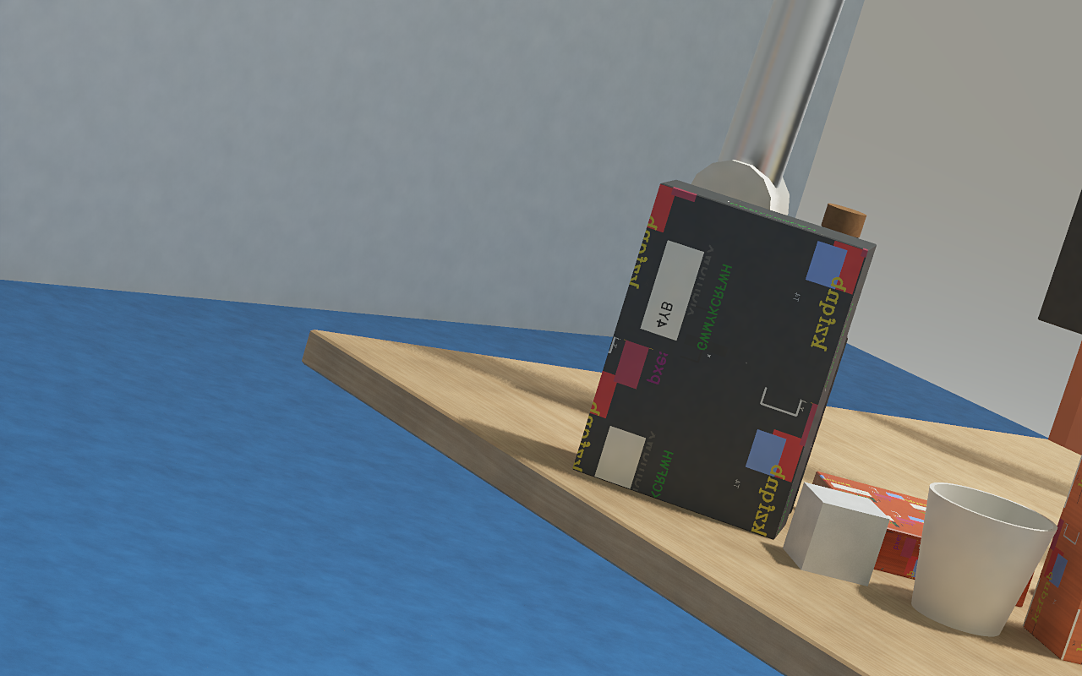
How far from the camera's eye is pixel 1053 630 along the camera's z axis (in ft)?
5.422

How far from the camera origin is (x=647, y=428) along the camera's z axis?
1743 millimetres

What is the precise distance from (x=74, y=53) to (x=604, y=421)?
11.811ft

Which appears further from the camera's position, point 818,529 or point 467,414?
point 467,414

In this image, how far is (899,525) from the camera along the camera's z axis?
1.748 meters

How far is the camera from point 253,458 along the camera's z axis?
4.369m

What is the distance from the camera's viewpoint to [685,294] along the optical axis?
1.726m

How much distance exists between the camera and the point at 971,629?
5.354 ft

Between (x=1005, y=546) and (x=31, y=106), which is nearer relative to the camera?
(x=1005, y=546)

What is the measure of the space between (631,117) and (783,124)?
4.620m

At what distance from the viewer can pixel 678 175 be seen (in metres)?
6.756

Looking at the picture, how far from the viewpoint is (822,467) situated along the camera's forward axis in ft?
6.701

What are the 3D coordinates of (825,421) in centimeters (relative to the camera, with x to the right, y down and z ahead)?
(26.5, 7.8, 226.4)

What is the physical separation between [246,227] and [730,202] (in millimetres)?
4009

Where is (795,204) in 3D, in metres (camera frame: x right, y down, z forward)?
(0.753, -0.395, 7.205)

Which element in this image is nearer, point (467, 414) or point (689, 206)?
point (689, 206)

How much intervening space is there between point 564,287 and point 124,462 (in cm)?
260.3
